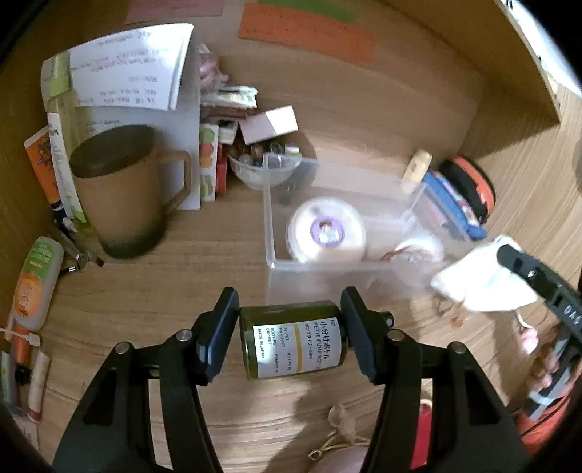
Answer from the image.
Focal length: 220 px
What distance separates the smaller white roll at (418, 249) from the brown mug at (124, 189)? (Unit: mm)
292 mm.
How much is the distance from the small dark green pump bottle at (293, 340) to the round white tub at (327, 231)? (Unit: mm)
110 mm.
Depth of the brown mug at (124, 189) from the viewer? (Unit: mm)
142 mm.
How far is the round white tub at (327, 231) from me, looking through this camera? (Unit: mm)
182 mm.
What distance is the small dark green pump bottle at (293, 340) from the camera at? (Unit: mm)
88 mm.
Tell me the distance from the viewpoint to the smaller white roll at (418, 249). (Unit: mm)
219 mm.
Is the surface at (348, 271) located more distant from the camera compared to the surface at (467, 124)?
No.
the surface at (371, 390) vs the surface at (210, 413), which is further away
The surface at (371, 390).
